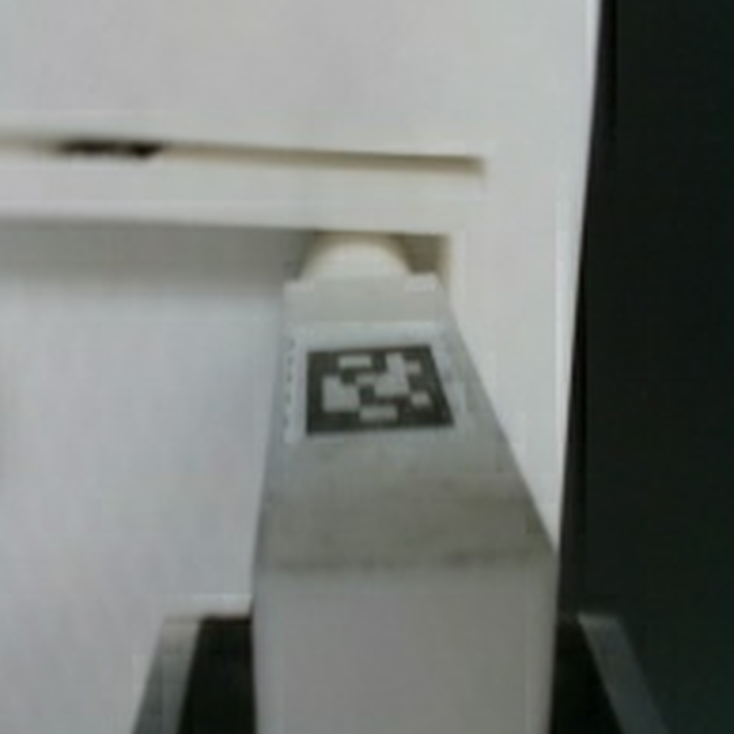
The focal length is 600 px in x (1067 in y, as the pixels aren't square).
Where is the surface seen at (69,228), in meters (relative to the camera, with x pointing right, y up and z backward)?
(-0.074, 0.019, -0.148)

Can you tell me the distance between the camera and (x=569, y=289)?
0.409ft

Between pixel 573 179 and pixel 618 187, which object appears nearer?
pixel 573 179

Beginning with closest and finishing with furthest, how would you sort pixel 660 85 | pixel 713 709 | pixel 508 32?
pixel 508 32, pixel 660 85, pixel 713 709

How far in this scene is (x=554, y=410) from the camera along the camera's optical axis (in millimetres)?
129

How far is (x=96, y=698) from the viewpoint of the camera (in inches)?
6.73

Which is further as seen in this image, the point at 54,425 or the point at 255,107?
the point at 54,425

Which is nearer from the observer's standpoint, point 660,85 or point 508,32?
point 508,32

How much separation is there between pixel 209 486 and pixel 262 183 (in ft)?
0.195

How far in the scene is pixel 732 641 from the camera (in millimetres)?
173

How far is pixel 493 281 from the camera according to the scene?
12.4cm

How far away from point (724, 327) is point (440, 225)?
0.085m

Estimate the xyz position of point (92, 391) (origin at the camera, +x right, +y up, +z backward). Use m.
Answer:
(-0.072, -0.004, -0.155)

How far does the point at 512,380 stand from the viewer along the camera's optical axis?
12.8cm

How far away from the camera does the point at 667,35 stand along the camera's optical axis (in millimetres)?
143

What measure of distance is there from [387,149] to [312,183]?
0.016 metres

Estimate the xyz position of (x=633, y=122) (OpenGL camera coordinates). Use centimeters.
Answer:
(6.5, 3.3, -14.7)

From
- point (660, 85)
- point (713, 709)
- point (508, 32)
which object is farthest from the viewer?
point (713, 709)

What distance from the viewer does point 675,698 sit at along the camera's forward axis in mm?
176

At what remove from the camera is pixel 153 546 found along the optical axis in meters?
0.163

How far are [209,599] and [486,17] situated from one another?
112 millimetres

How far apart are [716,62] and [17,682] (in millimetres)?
207

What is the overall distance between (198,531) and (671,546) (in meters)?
0.129
